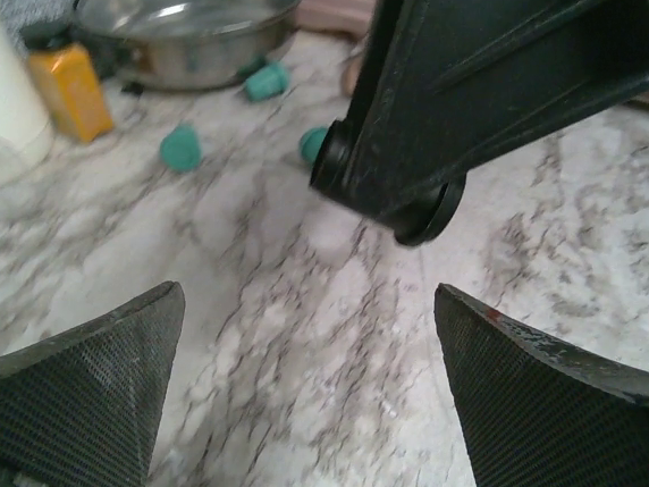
does the spot at (x=475, y=246) sit further than 64 centimetres away from the lens
no
What is the direct line distance between the spot at (x=278, y=153) and the spot at (x=475, y=246)? [centimetres] Tell me briefly.
I'd say 20.0 centimetres.
The spot at (x=281, y=178) and the spot at (x=202, y=436): which of them is farther from the lens? Tell me briefly.
The spot at (x=281, y=178) is farther.
